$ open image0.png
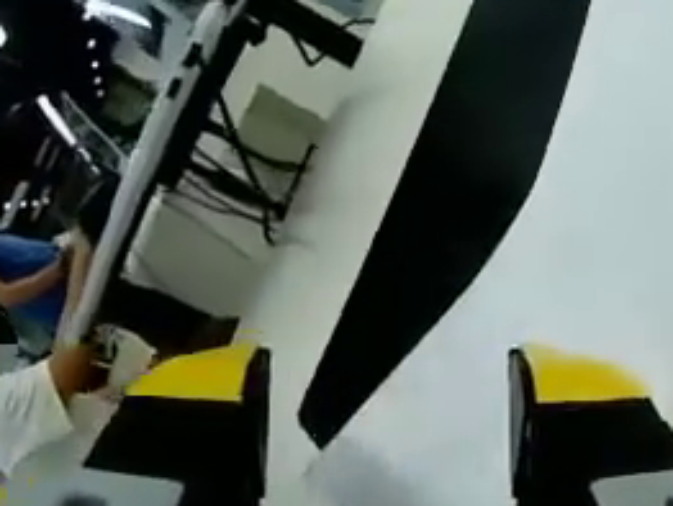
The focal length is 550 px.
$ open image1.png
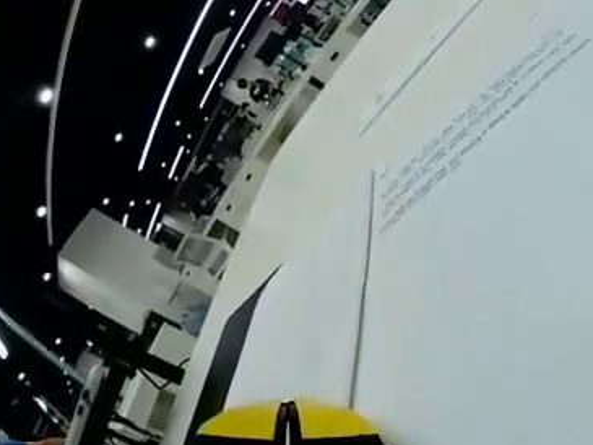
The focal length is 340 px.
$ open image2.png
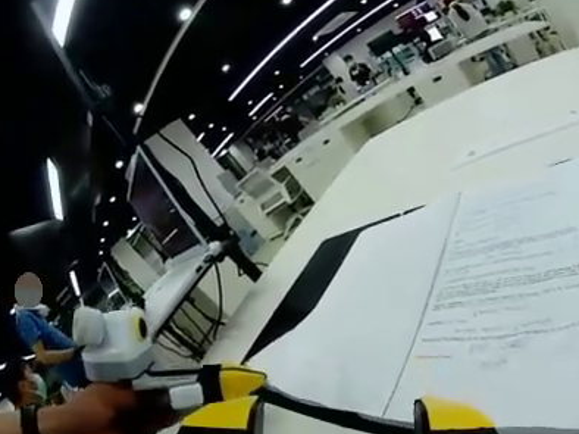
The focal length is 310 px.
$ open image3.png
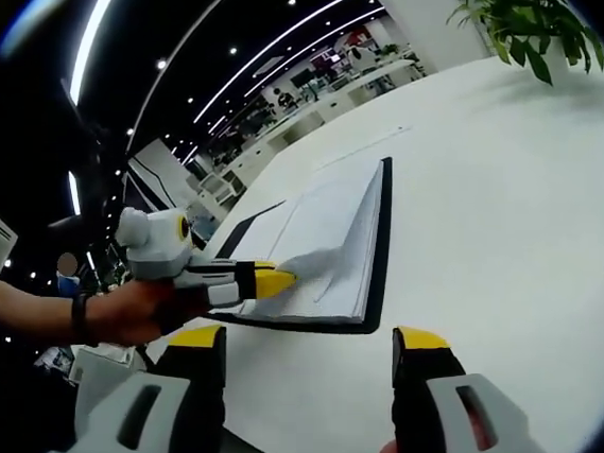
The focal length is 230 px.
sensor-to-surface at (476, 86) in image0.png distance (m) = 0.251
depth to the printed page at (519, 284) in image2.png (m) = 0.185
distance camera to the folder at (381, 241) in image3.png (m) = 0.247
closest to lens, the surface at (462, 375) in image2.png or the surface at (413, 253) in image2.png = surface at (462, 375) in image2.png
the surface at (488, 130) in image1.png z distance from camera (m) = 0.122
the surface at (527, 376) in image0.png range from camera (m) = 0.103
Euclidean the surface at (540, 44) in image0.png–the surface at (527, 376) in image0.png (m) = 0.168
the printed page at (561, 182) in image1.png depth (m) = 0.076
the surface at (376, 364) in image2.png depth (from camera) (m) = 0.233
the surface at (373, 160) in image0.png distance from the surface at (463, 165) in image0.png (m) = 0.104
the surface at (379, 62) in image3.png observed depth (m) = 3.753
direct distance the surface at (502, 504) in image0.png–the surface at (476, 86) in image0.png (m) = 0.193
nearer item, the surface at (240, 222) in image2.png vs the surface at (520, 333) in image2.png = surface at (520, 333) in image2.png
